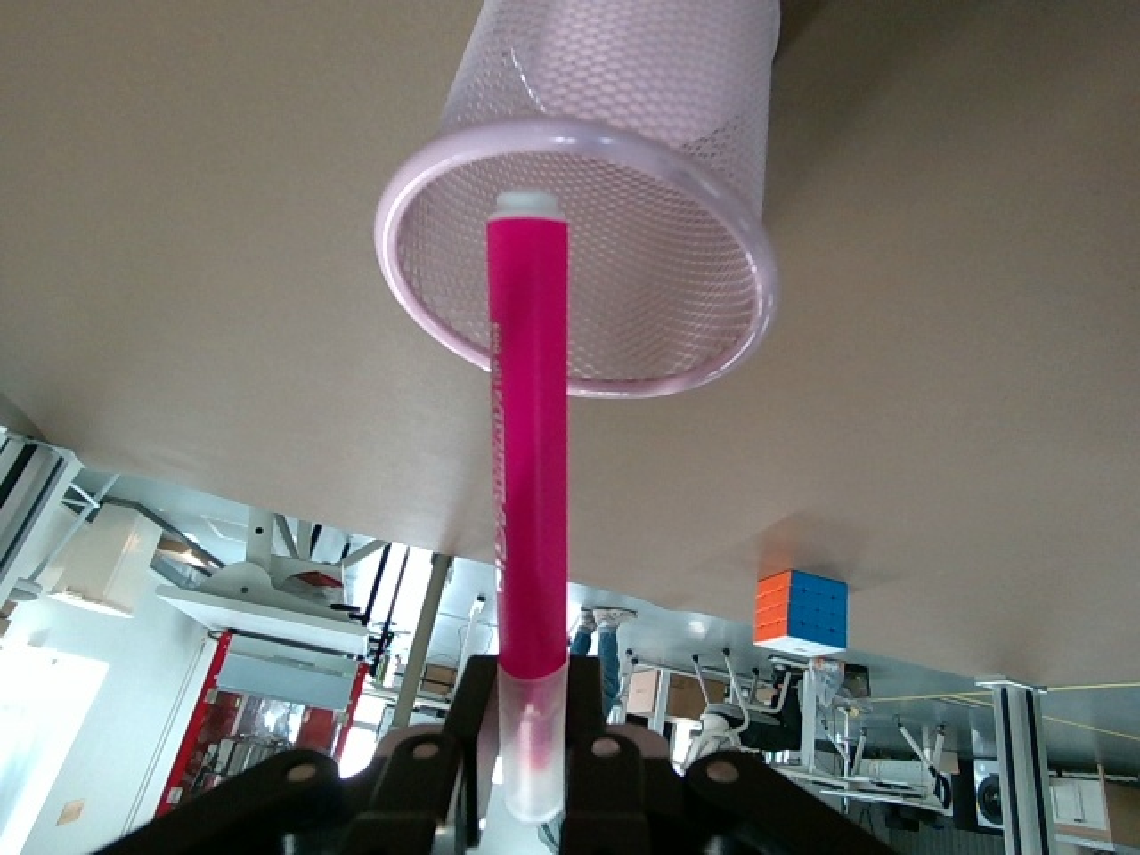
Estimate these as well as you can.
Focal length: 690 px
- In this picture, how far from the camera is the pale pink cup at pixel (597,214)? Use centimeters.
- About 18.6 cm
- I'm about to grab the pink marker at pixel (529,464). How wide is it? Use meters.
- About 0.013 m
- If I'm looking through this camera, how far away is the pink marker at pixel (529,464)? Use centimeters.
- About 12.1 cm
